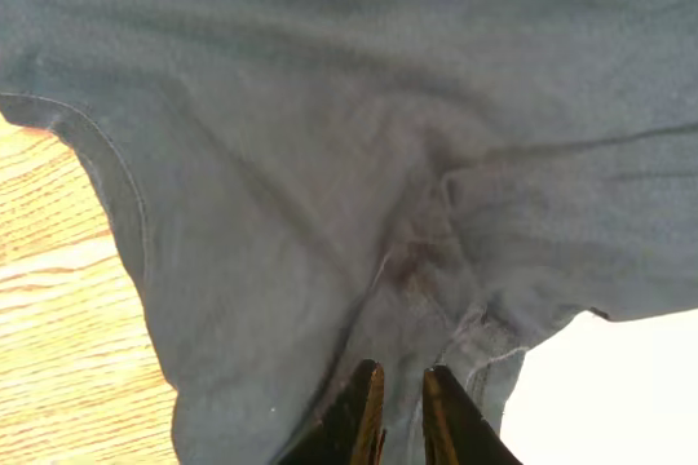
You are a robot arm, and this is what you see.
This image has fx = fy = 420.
the fabric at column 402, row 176 z distance from camera: 0.186 meters
